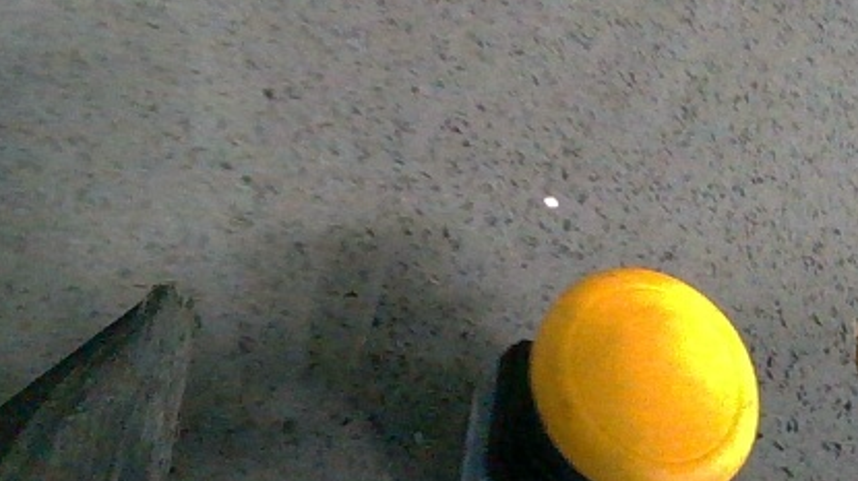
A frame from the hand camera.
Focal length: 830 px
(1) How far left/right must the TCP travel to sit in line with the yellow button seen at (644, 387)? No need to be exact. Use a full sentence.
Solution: Laterally, the yellow button seen at (644, 387) lies away from the gripper tips by 2cm to the right.
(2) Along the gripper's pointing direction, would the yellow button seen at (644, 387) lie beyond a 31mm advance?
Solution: No
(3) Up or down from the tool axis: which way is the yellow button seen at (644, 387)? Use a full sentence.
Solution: In the tool frame, pointing straight at the yellow button seen at (644, 387) requires the gripper to move down.
